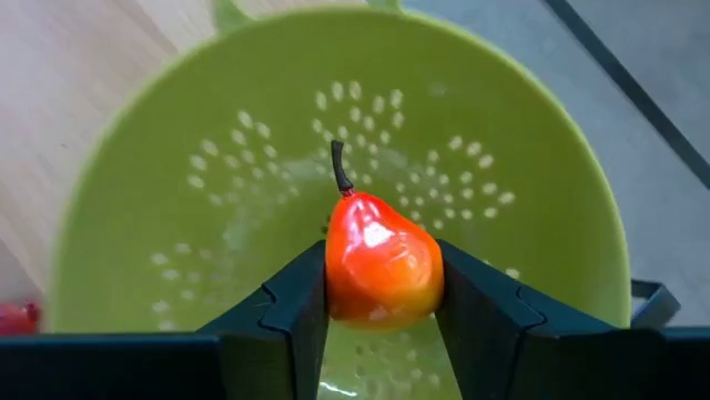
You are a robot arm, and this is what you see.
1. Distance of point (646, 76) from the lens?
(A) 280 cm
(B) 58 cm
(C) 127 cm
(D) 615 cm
(C)
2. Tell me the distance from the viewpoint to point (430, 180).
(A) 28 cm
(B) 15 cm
(B)
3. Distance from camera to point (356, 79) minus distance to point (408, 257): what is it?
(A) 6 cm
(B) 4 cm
(B)
